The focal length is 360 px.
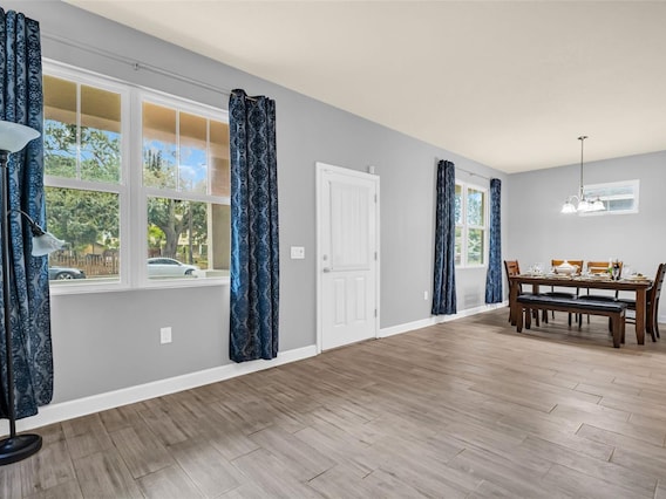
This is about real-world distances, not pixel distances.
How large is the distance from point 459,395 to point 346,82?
2.91m

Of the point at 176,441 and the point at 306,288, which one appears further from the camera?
the point at 306,288

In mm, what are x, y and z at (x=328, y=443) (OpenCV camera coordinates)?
(-21, 1112, 2077)

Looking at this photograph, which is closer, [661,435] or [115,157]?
[661,435]

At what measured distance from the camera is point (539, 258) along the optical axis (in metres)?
6.90

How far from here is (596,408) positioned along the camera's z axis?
2.48 metres

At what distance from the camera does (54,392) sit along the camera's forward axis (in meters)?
2.37

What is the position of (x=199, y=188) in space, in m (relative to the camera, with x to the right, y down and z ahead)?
(-1.13, -0.52, 3.10)

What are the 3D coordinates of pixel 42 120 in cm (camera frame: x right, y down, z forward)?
(-178, -80, 228)

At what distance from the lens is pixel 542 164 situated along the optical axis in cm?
649

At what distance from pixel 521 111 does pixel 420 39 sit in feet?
6.62

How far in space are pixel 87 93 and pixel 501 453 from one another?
11.4 feet

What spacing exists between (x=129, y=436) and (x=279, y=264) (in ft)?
5.79

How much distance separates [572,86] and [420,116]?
153 cm

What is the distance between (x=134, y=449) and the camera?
6.70ft

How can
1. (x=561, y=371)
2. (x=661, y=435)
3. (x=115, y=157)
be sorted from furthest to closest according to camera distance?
(x=561, y=371)
(x=115, y=157)
(x=661, y=435)

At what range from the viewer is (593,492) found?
5.28ft

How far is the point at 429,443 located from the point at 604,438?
103 centimetres

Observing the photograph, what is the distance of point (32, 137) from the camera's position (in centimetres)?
194

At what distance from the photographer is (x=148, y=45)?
2.76 m

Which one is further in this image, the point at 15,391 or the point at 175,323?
the point at 175,323

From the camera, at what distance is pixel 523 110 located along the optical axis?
13.2 ft

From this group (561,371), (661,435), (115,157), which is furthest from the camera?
(561,371)
